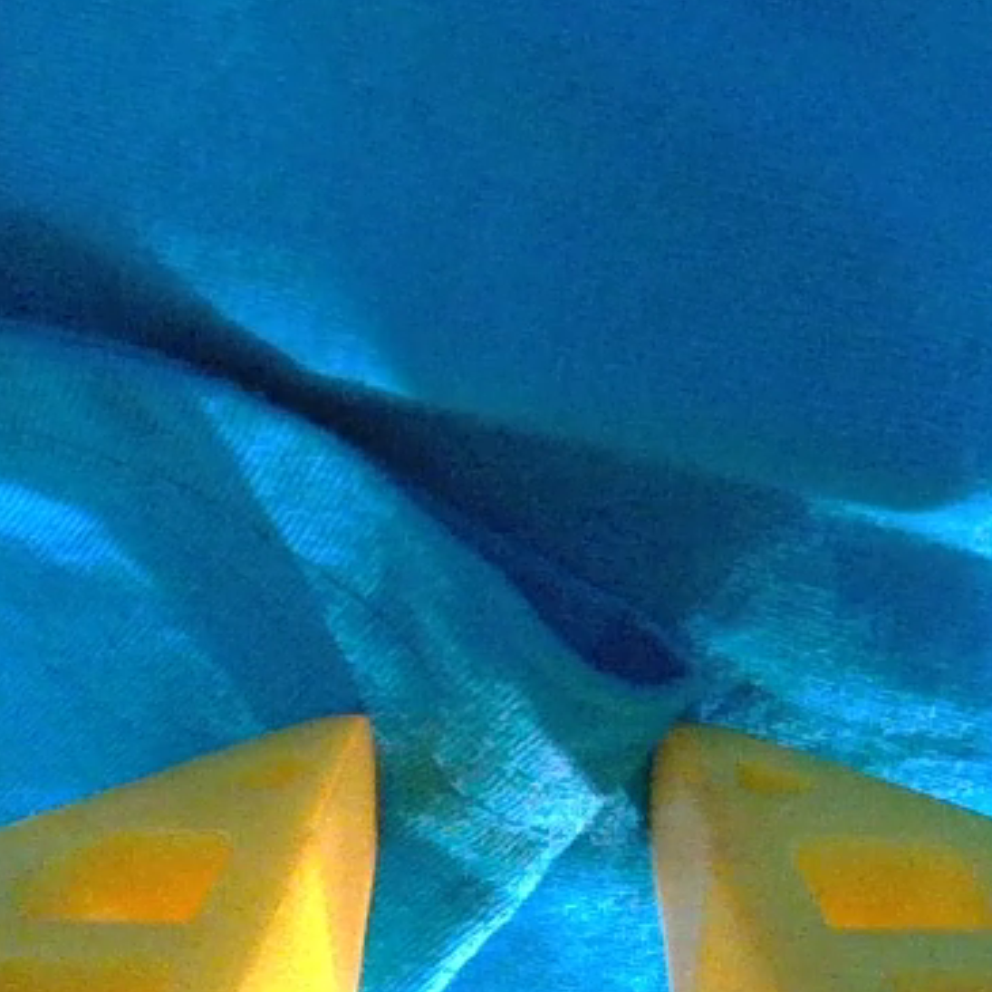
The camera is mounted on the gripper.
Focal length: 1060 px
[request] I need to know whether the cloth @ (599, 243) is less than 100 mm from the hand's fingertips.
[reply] Yep
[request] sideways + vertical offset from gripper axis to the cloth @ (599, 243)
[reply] Right by 6 mm, up by 48 mm
